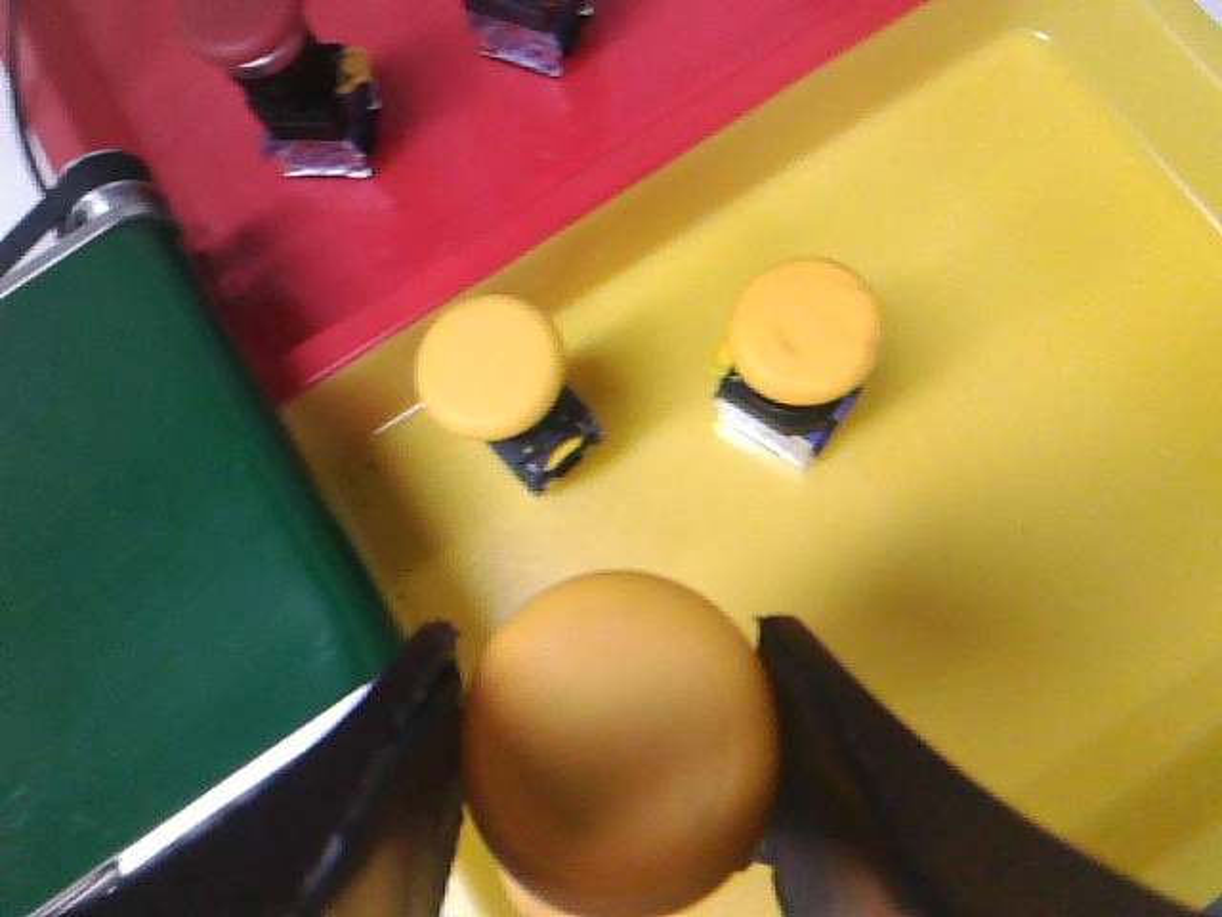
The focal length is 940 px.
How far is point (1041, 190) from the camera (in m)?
0.311
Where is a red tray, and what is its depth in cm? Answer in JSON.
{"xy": [571, 132], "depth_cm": 33.3}
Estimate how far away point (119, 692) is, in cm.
23.3
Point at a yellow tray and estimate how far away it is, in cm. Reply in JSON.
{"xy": [1032, 383], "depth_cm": 29.4}
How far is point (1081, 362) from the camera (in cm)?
29.4
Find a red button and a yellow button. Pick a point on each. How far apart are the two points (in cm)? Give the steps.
Red button: pixel (260, 29), depth ~ 26.9 cm
Yellow button: pixel (623, 746), depth ~ 9.6 cm
Gap in the image plane ~ 17.7 cm
Depth gap = 26.9 - 9.6 = 17.3 cm
Total distance = sqrt(gap in the image plane**2 + depth gap**2) = sqrt(17.7**2 + 17.3**2) = 24.8 cm
